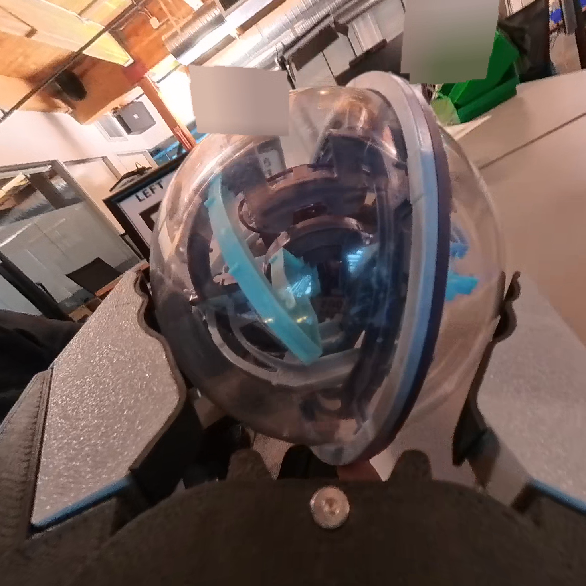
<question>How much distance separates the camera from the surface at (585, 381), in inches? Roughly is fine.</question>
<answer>about 3 in</answer>
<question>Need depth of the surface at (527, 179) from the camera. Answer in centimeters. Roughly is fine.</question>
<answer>about 46 cm</answer>
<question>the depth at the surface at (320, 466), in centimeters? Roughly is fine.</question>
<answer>about 26 cm</answer>
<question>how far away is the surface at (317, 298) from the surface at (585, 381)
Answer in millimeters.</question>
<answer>about 71 mm</answer>
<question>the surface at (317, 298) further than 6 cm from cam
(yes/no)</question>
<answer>yes</answer>
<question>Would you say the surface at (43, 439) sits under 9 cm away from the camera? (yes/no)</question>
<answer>yes</answer>
